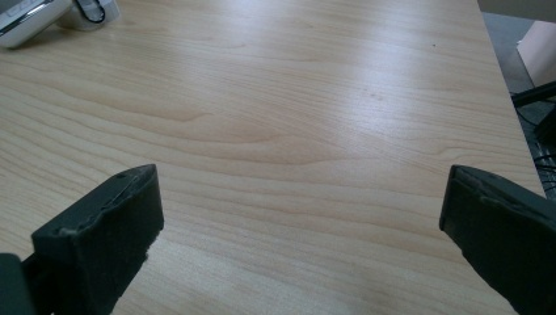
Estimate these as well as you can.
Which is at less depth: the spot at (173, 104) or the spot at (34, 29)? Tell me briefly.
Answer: The spot at (173, 104) is closer.
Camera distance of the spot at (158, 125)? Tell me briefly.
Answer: It's roughly 7.0 inches from the lens.
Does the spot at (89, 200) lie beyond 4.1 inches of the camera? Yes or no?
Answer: No
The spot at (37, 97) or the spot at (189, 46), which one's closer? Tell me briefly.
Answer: Should be the spot at (37, 97).
